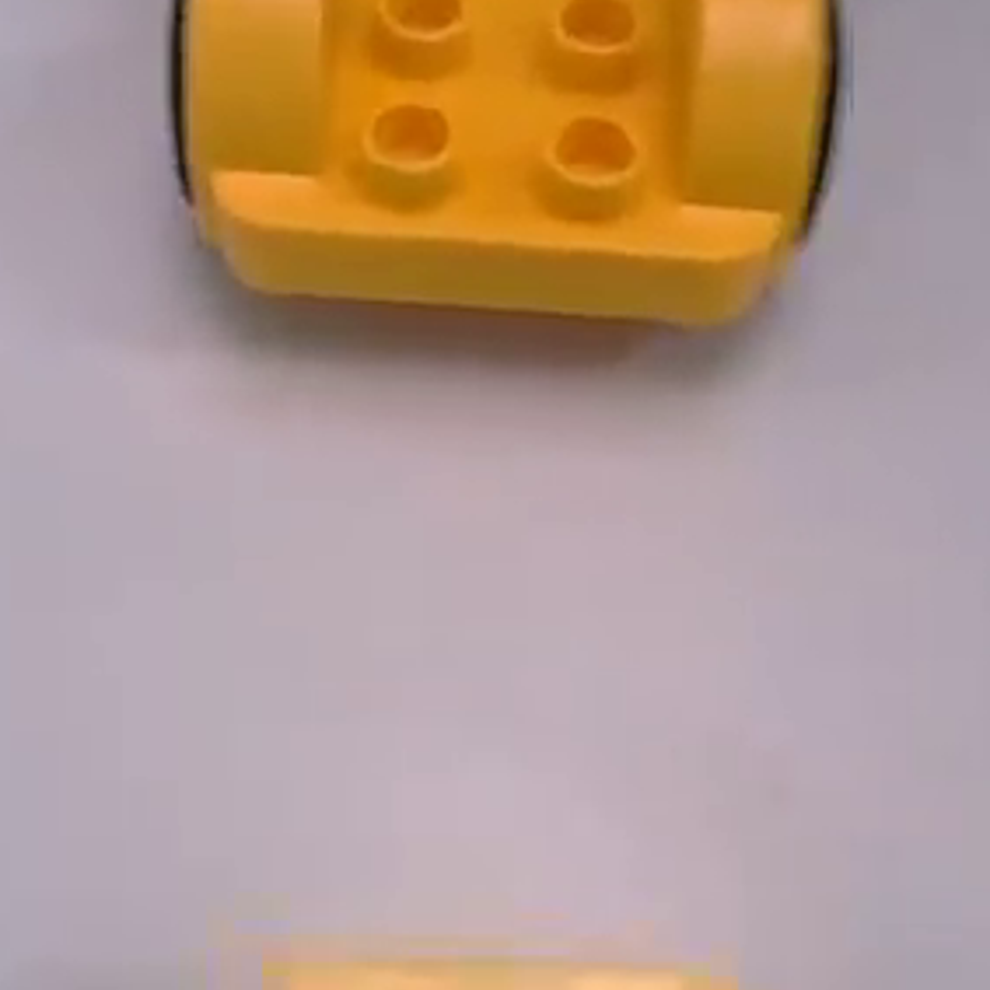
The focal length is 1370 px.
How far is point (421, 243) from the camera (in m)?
0.115
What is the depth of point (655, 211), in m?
0.117
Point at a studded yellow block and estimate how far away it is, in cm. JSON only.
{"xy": [508, 29], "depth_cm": 12.5}
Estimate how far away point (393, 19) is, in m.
0.123
